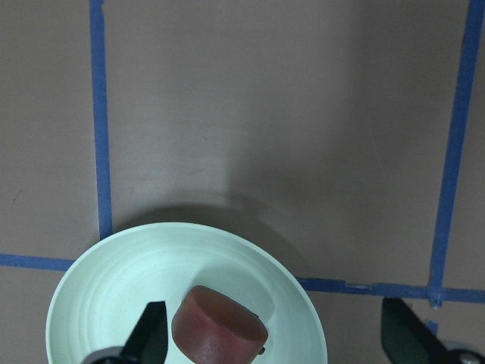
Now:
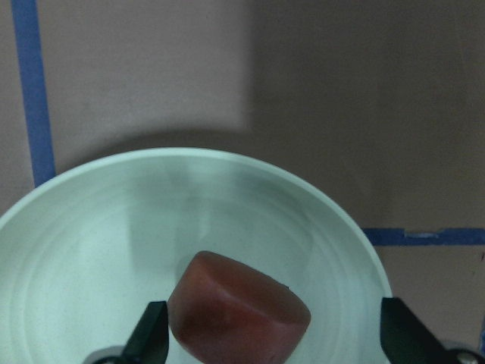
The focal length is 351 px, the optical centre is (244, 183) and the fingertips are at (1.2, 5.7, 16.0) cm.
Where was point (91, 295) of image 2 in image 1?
[128, 308]
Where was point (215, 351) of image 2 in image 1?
[199, 355]
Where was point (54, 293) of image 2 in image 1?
[107, 304]
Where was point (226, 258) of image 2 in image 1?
[213, 292]
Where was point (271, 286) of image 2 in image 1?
[241, 313]
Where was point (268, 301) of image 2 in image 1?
[235, 323]
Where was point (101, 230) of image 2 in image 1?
[137, 266]
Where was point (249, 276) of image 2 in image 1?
[226, 305]
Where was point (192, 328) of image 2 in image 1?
[184, 337]
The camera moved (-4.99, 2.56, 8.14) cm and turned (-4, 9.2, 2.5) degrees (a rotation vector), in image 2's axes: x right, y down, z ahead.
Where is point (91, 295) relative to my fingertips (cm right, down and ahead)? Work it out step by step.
Match in image 1: (128, 308)
Lens distortion: small
With the camera's turn undone = (128, 308) rotated by (4, -9.2, -2.5) degrees = (71, 295)
Shift in x = 71 - 91 = -20 px
Pixels from centre = 71 - 244 = -173 px
Depth = (focal length * move right - pixels from centre * move ahead) / shift = (351 * (-4.99) - (-173) * 8.14) / (-20) = (-1751.49 - (-1408.22)) / (-20) = -343.27 / (-20) = 17.2 cm
Right of the camera = (x - centre x) * depth / focal length = (91 - 244) * 17.2 / 351 = -7.5 cm
Down from the camera = (y - centre y) * depth / focal length = (295 - 183) * 17.2 / 351 = 5.5 cm
Offset = (right, down, depth) - fingertips = (-7.5, 5.5, 17.2) - (1.2, 5.7, 16.0) = (-8.7, -0.2, 1.2) cm
Between the fingers? no
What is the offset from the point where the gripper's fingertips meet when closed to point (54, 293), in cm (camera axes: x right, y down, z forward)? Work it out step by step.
Match in image 1: (107, 304)
Lens distortion: small
With the camera's turn undone = (107, 304) rotated by (4, -9.2, -2.5) degrees = (47, 293)
Shift in x = 47 - 54 = -7 px, too small to triangulate
Estimated depth: about 16.7 cm
Right of the camera = (x - centre x) * depth / focal length = (54 - 244) * 16.7 / 351 = -9.0 cm
Down from the camera = (y - centre y) * depth / focal length = (293 - 183) * 16.7 / 351 = 5.2 cm
Offset = (right, down, depth) - fingertips = (-9.0, 5.2, 16.7) - (1.2, 5.7, 16.0) = (-10.2, -0.5, 0.7) cm
Between the fingers? no
